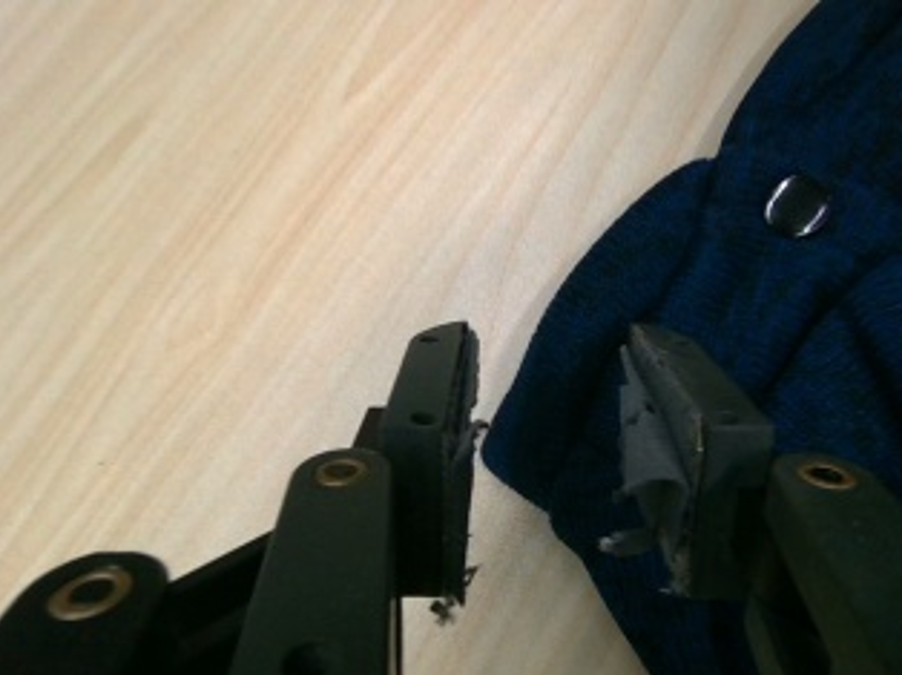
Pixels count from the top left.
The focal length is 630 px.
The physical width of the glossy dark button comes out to 0.014 m.
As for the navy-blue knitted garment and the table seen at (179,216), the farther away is the table.
